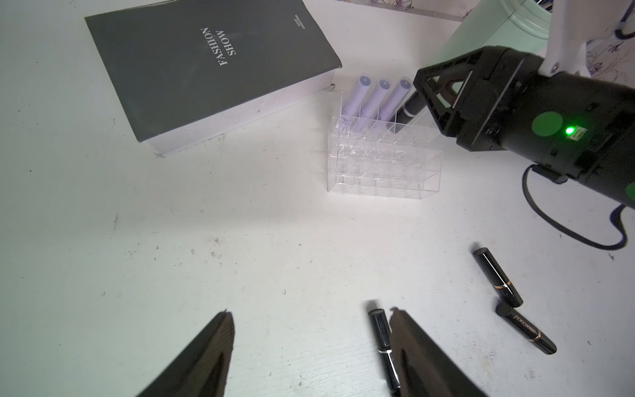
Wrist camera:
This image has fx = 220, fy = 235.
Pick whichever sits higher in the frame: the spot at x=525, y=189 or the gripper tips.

The spot at x=525, y=189.

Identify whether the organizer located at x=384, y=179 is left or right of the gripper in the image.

Right.

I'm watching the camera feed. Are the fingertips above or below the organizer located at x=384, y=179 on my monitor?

Below.

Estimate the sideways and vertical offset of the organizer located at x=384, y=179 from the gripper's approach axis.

10.4 centimeters to the right, 3.9 centimeters down.

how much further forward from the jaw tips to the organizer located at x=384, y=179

About 23.8 centimeters.

